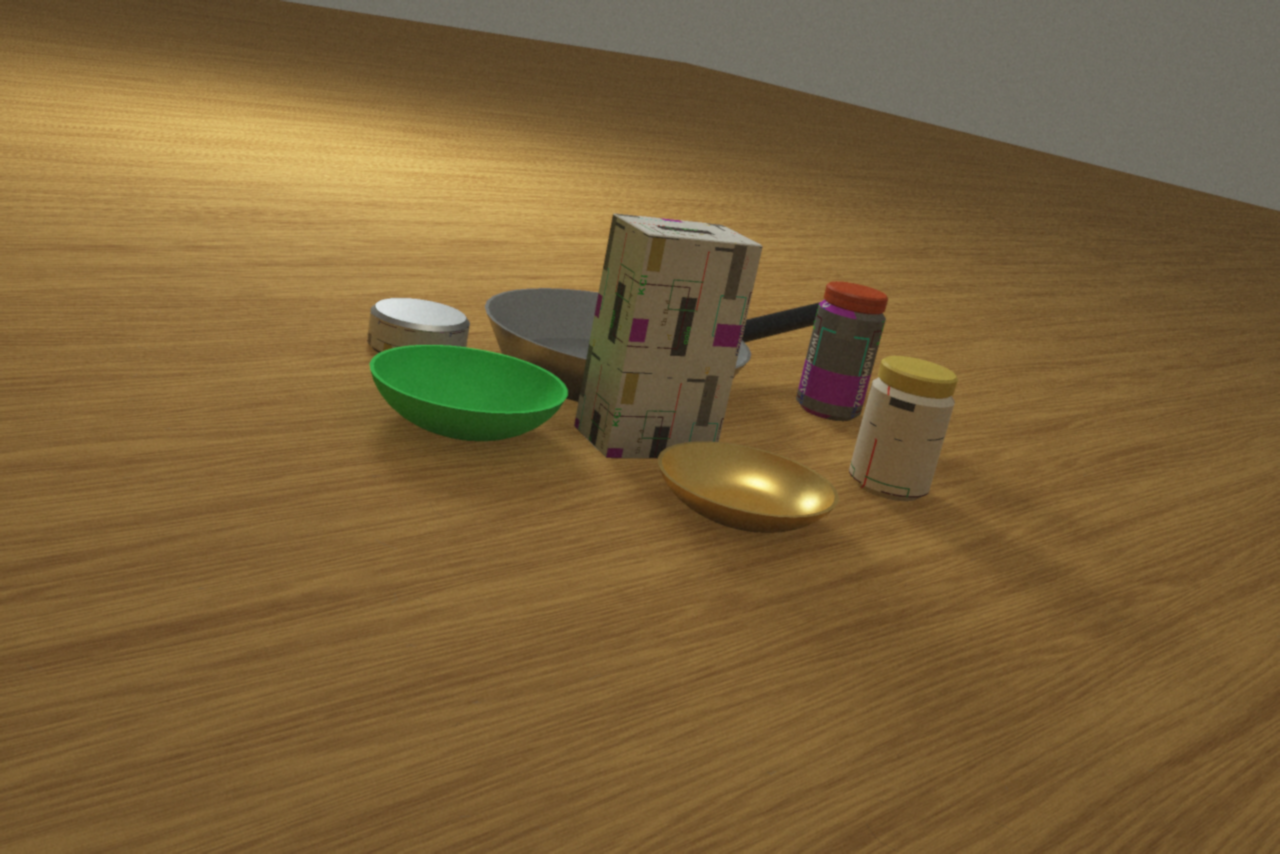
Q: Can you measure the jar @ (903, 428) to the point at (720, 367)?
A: 0.144 m
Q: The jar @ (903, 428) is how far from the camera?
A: 0.922 m
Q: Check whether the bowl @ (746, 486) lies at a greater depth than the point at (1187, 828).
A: yes
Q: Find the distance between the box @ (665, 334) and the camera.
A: 0.894 m
